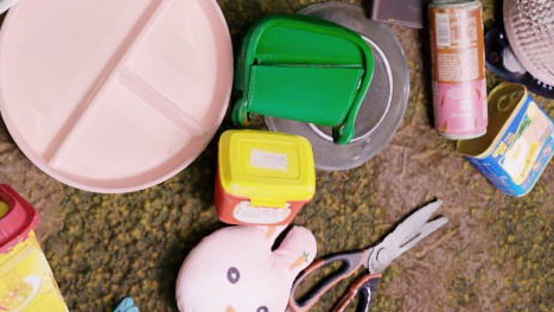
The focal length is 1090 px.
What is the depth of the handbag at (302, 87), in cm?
106.5
